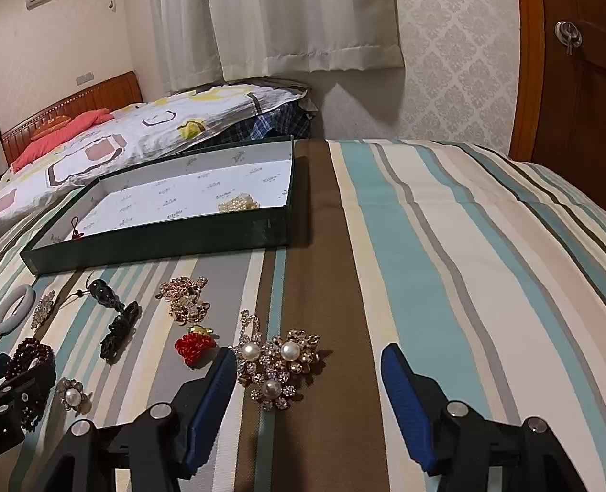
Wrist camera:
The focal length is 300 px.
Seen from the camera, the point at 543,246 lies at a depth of 206 mm.
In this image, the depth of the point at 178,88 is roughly 1399 mm.
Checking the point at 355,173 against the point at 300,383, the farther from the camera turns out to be the point at 355,173.
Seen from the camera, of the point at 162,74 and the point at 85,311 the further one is the point at 162,74.
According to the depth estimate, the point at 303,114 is 1026 mm from the camera.
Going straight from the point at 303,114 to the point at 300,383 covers 1055 mm.
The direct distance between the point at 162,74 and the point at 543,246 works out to 2021 mm.
